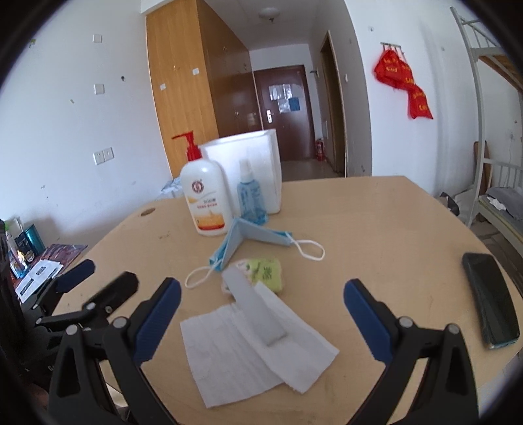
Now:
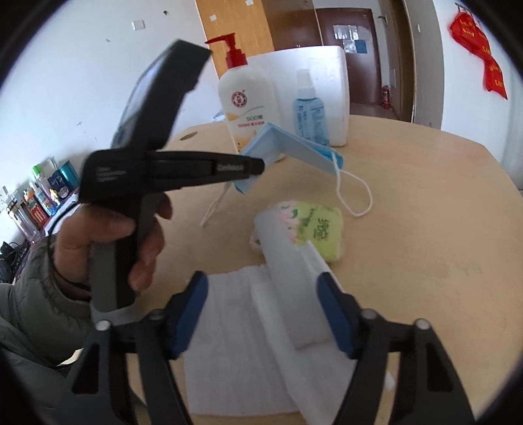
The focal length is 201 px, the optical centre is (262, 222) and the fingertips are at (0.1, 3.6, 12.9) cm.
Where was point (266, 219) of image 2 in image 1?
[229, 274]
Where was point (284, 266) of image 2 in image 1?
[248, 299]
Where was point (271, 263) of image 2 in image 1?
[239, 299]
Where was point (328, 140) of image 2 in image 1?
[265, 210]
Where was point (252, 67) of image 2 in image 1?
[206, 160]
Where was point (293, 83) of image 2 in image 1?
[237, 169]
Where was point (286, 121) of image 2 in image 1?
[233, 200]
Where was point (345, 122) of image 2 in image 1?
[278, 194]
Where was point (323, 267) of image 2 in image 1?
[273, 296]
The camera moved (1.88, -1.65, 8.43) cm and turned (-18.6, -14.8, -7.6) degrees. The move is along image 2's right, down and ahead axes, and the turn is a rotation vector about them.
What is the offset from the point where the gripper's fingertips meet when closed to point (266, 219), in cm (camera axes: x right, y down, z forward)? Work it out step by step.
Match in image 1: (229, 274)
Lens distortion: too large to triangulate
Estimated depth ≈ 17.5 cm
Right of the camera = (x − centre x) × depth ÷ focal length = (266 − 262) × 17.5 ÷ 201 = 0.3 cm
Down from the camera = (y − centre y) × depth ÷ focal length = (219 − 222) × 17.5 ÷ 201 = -0.3 cm
Offset = (right, down, depth) − fingertips = (0.3, -0.3, 17.5) − (0.1, 3.6, 12.9) = (0.2, -3.9, 4.6) cm
Between the fingers? no
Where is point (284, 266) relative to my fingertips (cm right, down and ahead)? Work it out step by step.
Match in image 1: (248, 299)
Lens distortion: too large to triangulate
Estimated depth ≈ 13.9 cm
Right of the camera = (x − centre x) × depth ÷ focal length = (284 − 262) × 13.9 ÷ 201 = 1.5 cm
Down from the camera = (y − centre y) × depth ÷ focal length = (266 − 222) × 13.9 ÷ 201 = 3.0 cm
Offset = (right, down, depth) − fingertips = (1.5, 3.0, 13.9) − (0.1, 3.6, 12.9) = (1.4, -0.6, 1.0) cm
Between the fingers? maybe
